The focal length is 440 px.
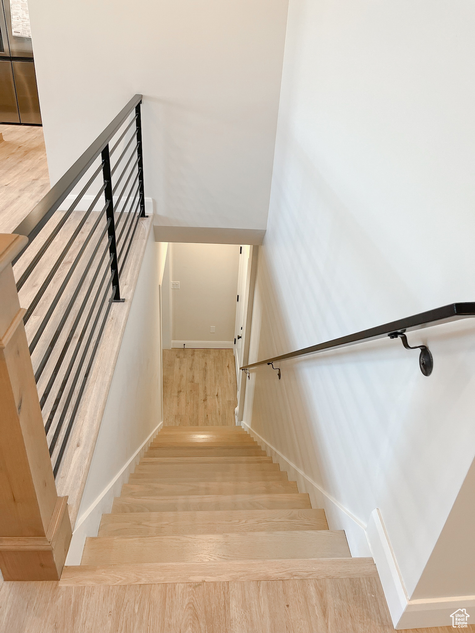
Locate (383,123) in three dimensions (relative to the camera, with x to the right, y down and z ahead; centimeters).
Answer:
(50, -66, 151)

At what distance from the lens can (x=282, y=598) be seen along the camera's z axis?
4.50ft

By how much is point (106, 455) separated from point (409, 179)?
1.83 m

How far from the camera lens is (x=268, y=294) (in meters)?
4.30

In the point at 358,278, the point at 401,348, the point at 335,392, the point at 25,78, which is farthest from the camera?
the point at 25,78

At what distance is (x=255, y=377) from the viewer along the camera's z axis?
5012 millimetres

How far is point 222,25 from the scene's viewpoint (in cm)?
331

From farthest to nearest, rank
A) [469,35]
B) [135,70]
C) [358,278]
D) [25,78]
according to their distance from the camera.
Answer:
[25,78], [135,70], [358,278], [469,35]

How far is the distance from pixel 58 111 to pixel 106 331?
2207 mm

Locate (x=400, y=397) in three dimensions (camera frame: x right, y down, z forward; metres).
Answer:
(0.50, 0.25, 1.34)

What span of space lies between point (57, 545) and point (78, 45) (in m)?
3.44

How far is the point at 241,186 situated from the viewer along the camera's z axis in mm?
3963

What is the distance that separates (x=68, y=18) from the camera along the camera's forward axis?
3221 mm

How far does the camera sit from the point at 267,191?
4000 mm

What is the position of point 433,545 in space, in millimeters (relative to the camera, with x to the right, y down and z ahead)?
(519, 608, 1165)

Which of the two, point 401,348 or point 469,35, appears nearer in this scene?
point 469,35

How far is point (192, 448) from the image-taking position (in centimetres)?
423

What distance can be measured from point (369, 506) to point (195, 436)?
364cm

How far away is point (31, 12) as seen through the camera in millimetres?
3193

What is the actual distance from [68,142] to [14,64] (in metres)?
2.54

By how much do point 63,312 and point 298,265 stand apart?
146 cm

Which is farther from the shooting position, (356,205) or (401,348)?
(356,205)
